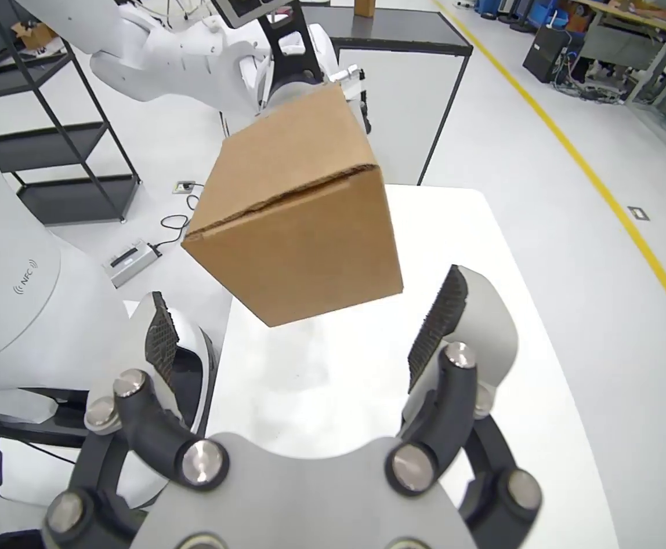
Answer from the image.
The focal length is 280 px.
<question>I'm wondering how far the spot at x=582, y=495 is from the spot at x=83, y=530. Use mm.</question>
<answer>602 millimeters</answer>
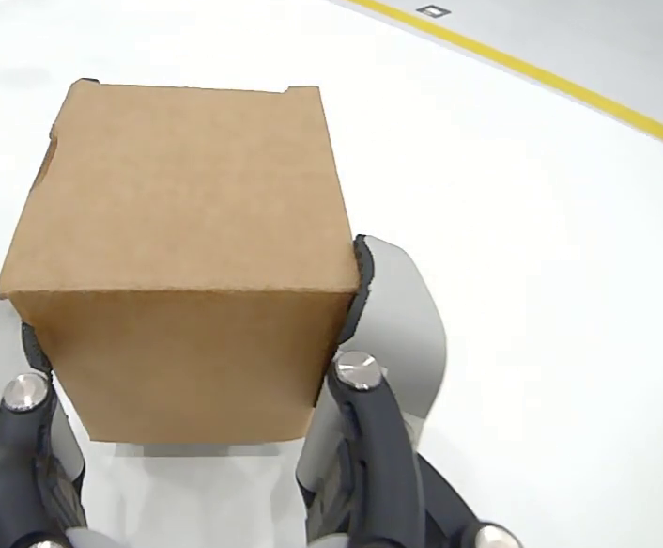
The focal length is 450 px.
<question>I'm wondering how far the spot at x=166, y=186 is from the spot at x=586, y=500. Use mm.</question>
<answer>184 millimeters</answer>
